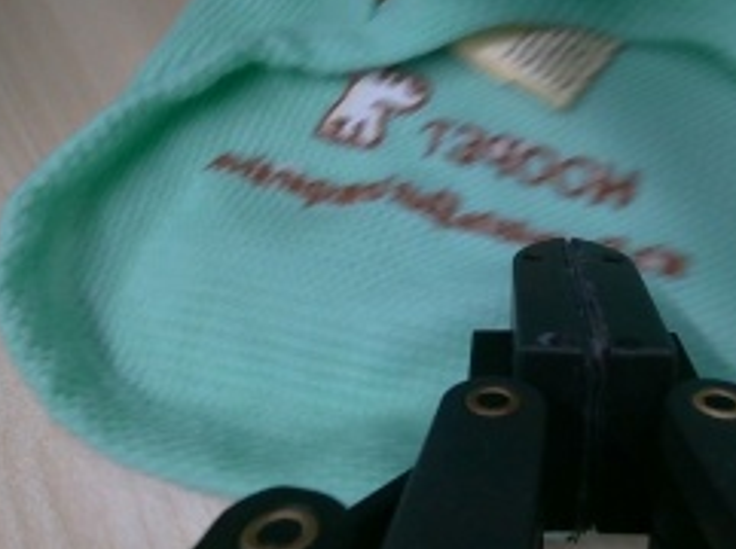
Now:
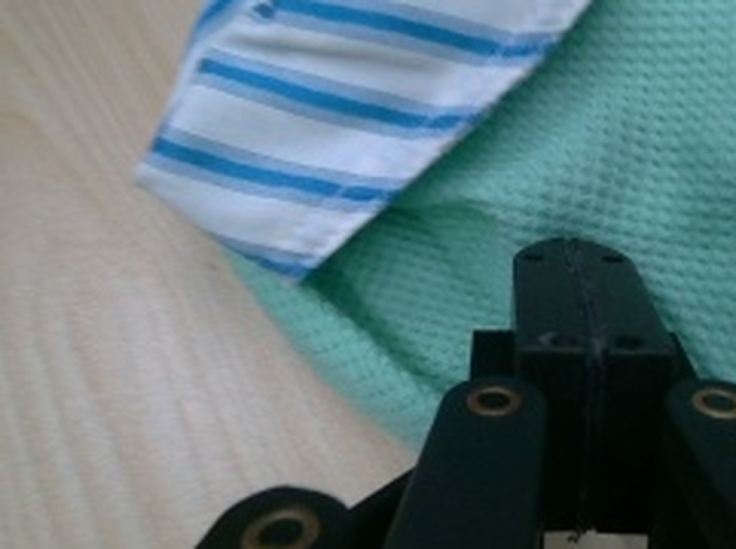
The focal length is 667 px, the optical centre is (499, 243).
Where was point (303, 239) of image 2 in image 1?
moved
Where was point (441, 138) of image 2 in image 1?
moved
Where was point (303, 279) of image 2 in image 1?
moved
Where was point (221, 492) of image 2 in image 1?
out of view
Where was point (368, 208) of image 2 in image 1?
moved
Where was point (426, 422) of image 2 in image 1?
out of view
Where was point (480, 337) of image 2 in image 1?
on the gripper
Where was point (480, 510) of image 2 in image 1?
on the gripper
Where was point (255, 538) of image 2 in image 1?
on the gripper
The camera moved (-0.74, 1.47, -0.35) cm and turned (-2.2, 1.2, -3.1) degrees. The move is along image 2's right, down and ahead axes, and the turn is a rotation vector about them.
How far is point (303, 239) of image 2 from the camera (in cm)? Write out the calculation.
In image 1: it moved, so can't triangulate
Depth ≈ 11.9 cm
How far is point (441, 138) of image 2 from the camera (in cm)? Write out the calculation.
In image 1: it moved, so can't triangulate
Depth ≈ 12.5 cm
